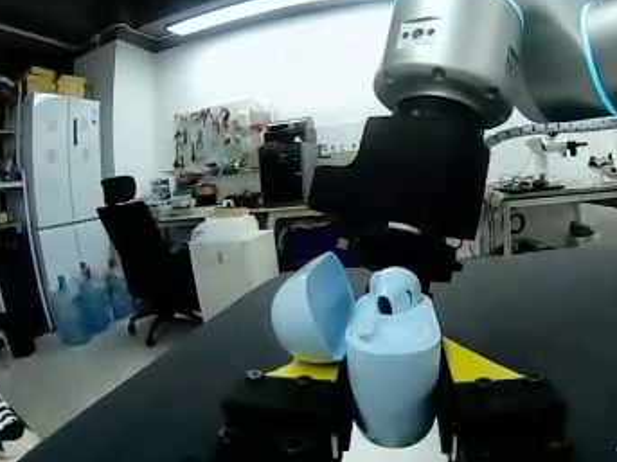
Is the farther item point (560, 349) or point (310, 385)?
point (560, 349)

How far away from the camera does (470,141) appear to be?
0.199 meters

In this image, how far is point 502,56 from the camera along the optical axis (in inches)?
7.44

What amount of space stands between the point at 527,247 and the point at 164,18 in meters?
3.873

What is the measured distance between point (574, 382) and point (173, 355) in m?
0.404

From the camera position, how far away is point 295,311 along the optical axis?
0.325ft

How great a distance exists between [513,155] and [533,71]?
2800mm

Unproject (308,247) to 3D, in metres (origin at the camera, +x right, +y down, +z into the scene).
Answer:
(-0.002, 0.124, 2.930)

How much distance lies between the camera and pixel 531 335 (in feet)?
1.061

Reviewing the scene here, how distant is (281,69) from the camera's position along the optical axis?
3.254 meters

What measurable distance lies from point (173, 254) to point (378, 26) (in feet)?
8.124

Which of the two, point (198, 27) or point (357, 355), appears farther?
point (198, 27)

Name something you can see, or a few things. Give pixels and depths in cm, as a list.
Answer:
- open blue earbud case (387,356): 9.0 cm

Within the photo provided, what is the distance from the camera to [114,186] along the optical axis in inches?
83.75

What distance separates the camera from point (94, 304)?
8.425 ft

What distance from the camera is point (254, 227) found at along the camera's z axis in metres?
2.372

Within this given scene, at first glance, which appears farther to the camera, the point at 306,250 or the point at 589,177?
the point at 306,250

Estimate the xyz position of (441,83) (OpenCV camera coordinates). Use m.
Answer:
(0.074, -0.085, 0.196)
